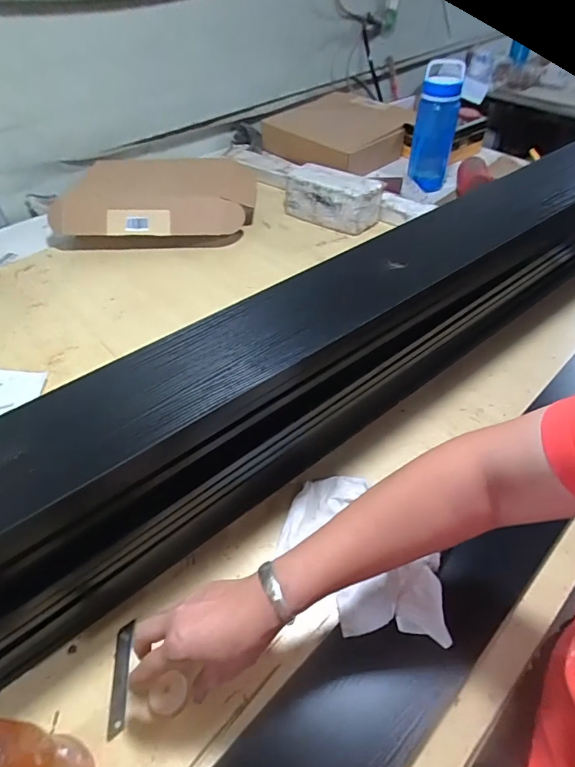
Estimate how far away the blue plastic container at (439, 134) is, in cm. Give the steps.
Endpoints: (446, 59), (424, 192)
Actual size ≈ 35.0 cm
Size in pixels = √((446 − 424)² + (192 − 59)²) = 135 px
Focal length ≈ 450 px
Distance from the camera = focal length × actual size / size in pixels = 450 × 35.0 / 135 = 116.7 cm
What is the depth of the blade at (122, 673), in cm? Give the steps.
Endpoints: (127, 623), (114, 738)
Actual size ≈ 12.0 cm
Size in pixels = √((127 − 114)² + (738 − 623)²) = 116 px
Distance from the camera = focal length × actual size / size in pixels = 450 × 12.0 / 116 = 46.6 cm
